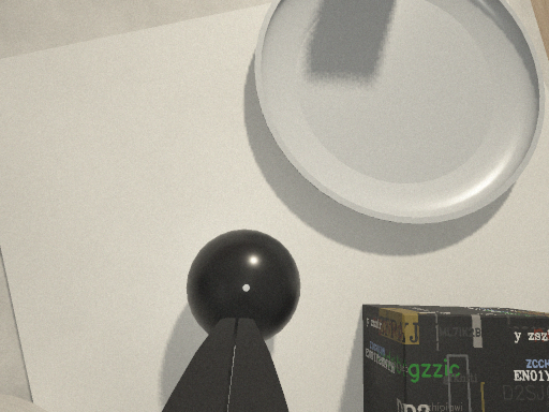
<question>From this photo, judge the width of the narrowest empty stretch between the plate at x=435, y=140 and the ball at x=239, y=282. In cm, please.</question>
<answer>approximately 4.1cm</answer>
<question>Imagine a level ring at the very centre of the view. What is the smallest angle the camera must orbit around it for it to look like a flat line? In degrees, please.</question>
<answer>approximately 78°</answer>
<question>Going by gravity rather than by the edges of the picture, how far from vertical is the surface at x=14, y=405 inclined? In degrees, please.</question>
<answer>approximately 0°</answer>
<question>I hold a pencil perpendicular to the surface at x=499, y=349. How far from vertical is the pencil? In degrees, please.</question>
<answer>approximately 0°</answer>
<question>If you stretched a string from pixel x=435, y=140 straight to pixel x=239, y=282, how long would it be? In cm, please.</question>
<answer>approximately 16.1cm</answer>
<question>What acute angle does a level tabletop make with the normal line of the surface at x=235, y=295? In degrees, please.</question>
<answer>approximately 80°</answer>
